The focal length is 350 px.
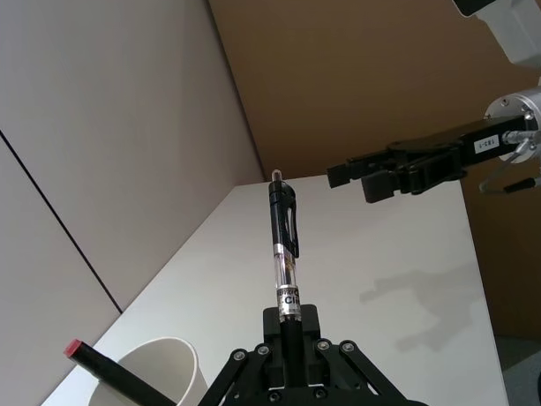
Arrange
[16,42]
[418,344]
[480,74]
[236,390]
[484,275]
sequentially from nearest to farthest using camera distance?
1. [236,390]
2. [418,344]
3. [16,42]
4. [480,74]
5. [484,275]

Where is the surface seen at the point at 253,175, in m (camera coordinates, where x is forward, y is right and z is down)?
(0.986, -0.047, -0.079)

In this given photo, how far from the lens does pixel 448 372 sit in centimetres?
34.5

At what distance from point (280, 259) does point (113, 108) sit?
499mm

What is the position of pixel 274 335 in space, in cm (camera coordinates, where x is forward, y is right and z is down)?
(15.7, 0.2, 6.0)

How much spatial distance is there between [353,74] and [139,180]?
20.18 inches

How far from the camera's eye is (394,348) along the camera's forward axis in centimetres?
38.2

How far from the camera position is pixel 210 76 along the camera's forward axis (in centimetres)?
82.6

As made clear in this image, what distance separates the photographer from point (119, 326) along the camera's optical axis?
0.509m

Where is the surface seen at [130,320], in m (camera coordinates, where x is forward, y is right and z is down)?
(0.513, -0.206, 0.173)

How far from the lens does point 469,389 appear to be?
1.072 feet

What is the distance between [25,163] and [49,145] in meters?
0.043

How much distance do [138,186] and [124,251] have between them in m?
0.113

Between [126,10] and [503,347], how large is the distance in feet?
4.225

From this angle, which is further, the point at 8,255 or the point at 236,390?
the point at 8,255

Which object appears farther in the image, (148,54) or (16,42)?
(148,54)

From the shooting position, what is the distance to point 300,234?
0.626 m

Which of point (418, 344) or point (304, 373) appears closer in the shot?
point (304, 373)

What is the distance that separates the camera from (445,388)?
33.1cm

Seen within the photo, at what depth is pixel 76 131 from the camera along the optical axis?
0.499m

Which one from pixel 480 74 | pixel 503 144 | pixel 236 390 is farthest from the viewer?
pixel 480 74

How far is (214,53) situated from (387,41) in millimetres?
406

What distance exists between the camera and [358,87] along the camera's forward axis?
0.786 meters
